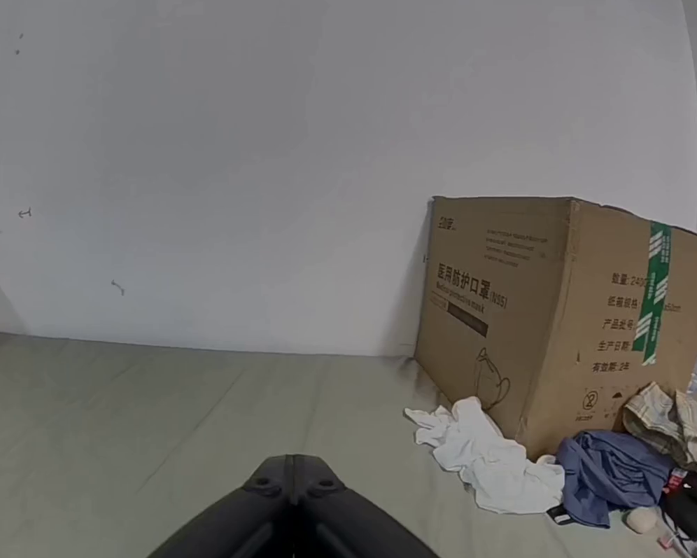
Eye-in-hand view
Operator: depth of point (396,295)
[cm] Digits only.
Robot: 122.4
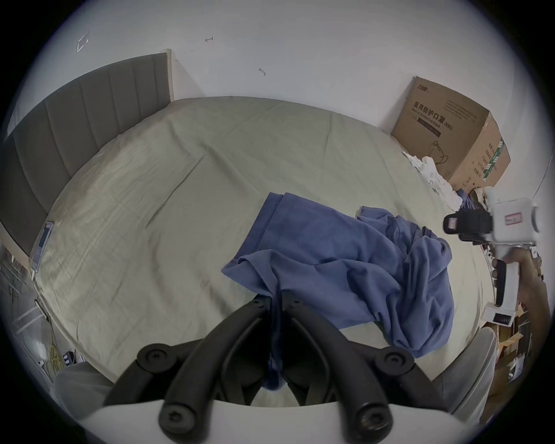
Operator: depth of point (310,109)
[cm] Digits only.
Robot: 73.3
